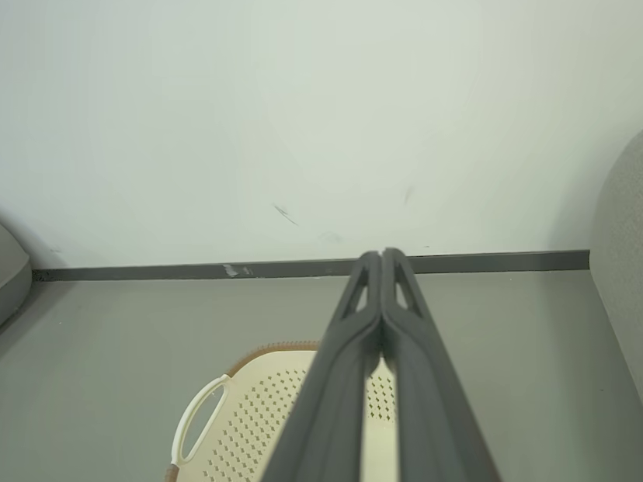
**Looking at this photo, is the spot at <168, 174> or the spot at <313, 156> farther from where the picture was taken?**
spot at <168, 174>

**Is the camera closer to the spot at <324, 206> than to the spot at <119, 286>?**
Yep

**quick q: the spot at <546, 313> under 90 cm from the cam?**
Yep

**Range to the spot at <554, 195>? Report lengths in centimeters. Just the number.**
57.6

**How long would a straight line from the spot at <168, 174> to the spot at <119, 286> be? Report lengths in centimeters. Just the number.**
42.0

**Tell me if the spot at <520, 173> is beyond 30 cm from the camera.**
Yep

